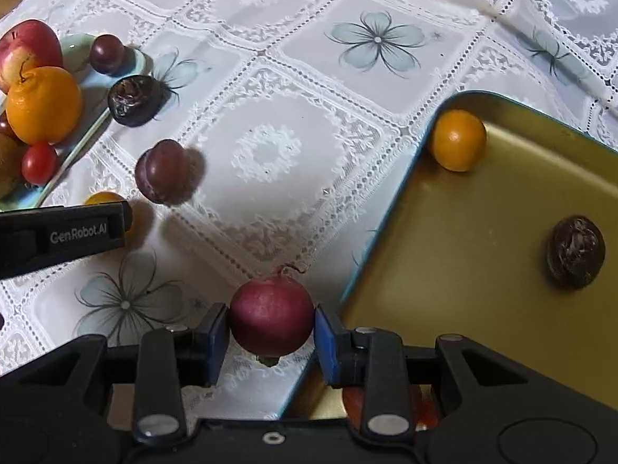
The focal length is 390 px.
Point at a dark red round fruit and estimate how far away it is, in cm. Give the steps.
Location: (270, 316)
Edge pixels: (235, 339), (308, 293)
Span in the image = √((308 − 235)² + (339 − 293)²) = 86 px
Actual span ≈ 3.0 cm
Distance from the camera = focal length × actual span / span in the image = 390 × 3.0 / 86 = 13.6 cm
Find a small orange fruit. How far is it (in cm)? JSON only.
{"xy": [457, 140], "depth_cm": 21.0}
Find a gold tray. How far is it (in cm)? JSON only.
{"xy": [502, 293], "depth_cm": 19.8}
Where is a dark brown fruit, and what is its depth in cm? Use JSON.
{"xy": [575, 252], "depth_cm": 17.7}
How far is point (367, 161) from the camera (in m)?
0.242
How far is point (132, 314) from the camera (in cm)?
22.6
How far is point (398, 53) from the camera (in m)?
0.279
